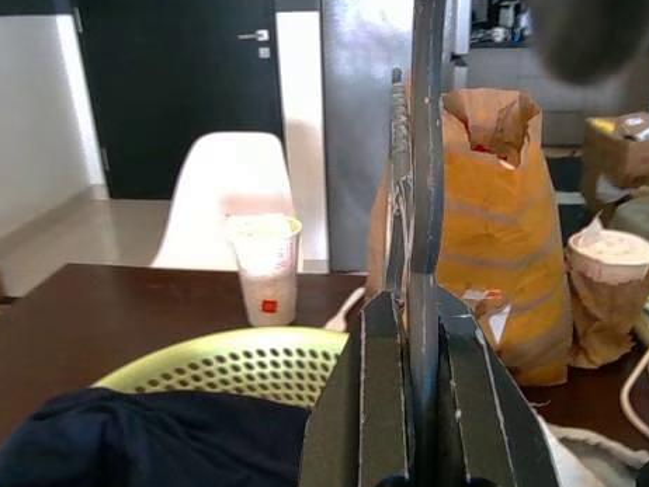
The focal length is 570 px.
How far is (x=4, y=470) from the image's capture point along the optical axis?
1.141ft

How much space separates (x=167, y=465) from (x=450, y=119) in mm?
363

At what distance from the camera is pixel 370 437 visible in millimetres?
69

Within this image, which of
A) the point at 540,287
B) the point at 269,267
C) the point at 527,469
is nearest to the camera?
the point at 527,469

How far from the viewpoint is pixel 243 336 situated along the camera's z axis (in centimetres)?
51.7

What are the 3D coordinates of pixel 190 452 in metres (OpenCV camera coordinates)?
(-0.094, 0.147, 0.417)

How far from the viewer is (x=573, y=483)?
0.38 m

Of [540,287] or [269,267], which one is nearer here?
[540,287]

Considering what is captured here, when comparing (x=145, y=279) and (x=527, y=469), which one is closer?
(x=527, y=469)

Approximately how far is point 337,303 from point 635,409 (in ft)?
1.21

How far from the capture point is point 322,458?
70 mm

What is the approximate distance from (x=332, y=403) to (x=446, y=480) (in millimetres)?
17

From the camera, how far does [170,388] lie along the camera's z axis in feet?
1.62

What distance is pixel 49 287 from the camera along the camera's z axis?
0.82 m

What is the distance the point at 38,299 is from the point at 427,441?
816 millimetres

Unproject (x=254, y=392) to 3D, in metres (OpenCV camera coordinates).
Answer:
(-0.061, 0.131, 0.518)

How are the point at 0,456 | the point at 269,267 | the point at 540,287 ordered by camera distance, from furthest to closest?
the point at 269,267 → the point at 540,287 → the point at 0,456

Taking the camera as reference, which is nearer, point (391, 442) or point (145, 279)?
point (391, 442)

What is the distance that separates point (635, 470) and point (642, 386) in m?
0.14

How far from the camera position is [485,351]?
7.9 centimetres

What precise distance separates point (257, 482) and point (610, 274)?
1.264 feet

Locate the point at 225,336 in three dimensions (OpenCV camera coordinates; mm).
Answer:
(-86, 81, 515)

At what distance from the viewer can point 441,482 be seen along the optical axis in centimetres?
7.2
